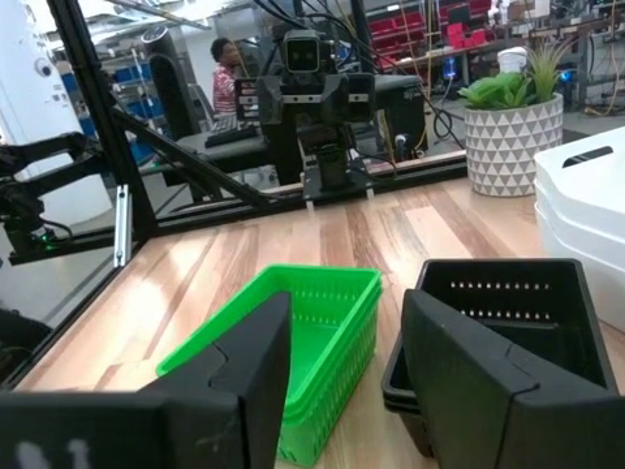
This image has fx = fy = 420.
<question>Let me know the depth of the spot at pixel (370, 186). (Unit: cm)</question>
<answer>78.2 centimetres.</answer>
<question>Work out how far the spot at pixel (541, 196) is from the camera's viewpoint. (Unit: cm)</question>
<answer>36.1 centimetres.</answer>
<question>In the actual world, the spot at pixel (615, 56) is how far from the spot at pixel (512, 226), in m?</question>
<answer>4.580 metres.</answer>
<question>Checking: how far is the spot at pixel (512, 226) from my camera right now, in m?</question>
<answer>0.540 metres.</answer>
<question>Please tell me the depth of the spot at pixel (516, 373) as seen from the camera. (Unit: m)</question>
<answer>0.063 metres.</answer>
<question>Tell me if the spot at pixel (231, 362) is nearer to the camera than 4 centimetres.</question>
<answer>No.</answer>
